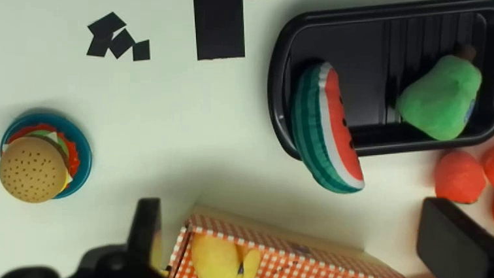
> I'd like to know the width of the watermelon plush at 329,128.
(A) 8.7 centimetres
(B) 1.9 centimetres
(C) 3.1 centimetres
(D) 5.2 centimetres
(D)
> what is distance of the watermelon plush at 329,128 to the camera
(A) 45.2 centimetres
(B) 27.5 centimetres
(A)
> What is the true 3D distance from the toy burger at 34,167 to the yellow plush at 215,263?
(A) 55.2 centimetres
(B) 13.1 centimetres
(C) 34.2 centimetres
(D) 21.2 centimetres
(D)
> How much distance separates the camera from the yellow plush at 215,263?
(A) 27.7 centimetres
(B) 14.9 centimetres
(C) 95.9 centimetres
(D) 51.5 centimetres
(D)
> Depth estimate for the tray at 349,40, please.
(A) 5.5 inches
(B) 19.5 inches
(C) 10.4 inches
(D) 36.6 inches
(B)
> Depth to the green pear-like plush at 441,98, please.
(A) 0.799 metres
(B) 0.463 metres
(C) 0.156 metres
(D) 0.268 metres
(B)
